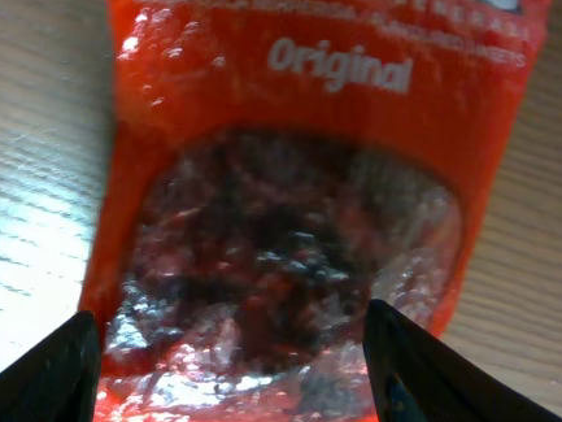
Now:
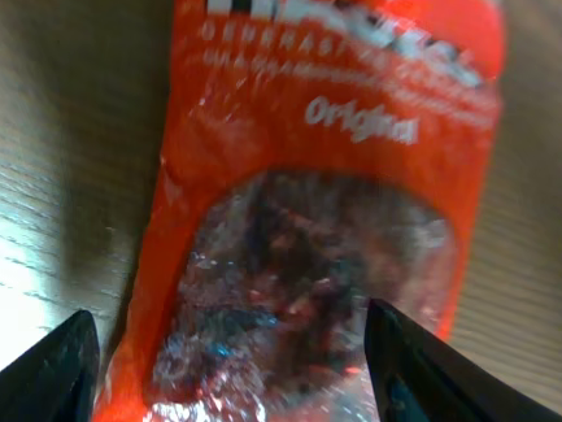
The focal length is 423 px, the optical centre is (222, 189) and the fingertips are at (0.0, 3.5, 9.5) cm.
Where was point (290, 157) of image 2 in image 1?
[251, 113]
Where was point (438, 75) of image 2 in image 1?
[450, 4]
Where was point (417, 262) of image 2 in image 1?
[407, 237]
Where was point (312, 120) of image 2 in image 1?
[276, 66]
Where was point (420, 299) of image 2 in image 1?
[411, 278]
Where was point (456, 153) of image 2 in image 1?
[469, 102]
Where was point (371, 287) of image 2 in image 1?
[349, 265]
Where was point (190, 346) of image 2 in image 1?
[147, 317]
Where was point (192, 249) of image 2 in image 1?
[141, 220]
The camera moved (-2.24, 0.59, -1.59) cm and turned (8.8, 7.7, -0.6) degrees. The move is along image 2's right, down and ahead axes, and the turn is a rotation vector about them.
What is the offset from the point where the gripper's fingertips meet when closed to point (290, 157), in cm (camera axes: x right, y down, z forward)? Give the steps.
In image 1: (251, 113)
Lens distortion: small
Corrected for the turn = (251, 113) rotated by (-8.8, -7.7, 0.6) degrees = (194, 179)
Disparity in x = 194 - 290 = -96 px
Pixels from centre = 194 - 222 = -28 px
Depth = (focal length * move right - pixels from centre * move ahead) / disparity = (423 * (-2.24) - (-28) * (-1.59)) / (-96) = (-947.52 - 44.52) / (-96) = -992.04 / (-96) = 10.3 cm
Right of the camera = (x - centre x) * depth / focal length = (290 - 222) * 10.3 / 423 = 1.7 cm
Down from the camera = (y - centre y) * depth / focal length = (157 - 189) * 10.3 / 423 = -0.8 cm
From the fingertips = (right, down, depth) - fingertips = (1.7, -0.8, 10.3) - (0.0, 3.5, 9.5) = (1.7, -4.3, 0.8) cm
Between the fingers? no
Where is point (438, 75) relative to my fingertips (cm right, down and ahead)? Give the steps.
In image 1: (450, 4)
Lens distortion: small
Corrected for the turn = (450, 4) rotated by (-8.8, -7.7, 0.6) degrees = (373, 87)
Disparity in x = 373 - 438 = -65 px
Pixels from centre = 373 - 222 = 151 px
Depth = (focal length * move right - pixels from centre * move ahead) / disparity = (423 * (-2.24) - 151 * (-1.59)) / (-65) = (-947.52 - (-240.09)) / (-65) = -707.43 / (-65) = 10.9 cm
Right of the camera = (x - centre x) * depth / focal length = (438 - 222) * 10.9 / 423 = 5.6 cm
Down from the camera = (y - centre y) * depth / focal length = (75 - 189) * 10.9 / 423 = -2.9 cm
From the fingertips = (right, down, depth) - fingertips = (5.6, -2.9, 10.9) - (0.0, 3.5, 9.5) = (5.6, -6.4, 1.4) cm
Between the fingers? no
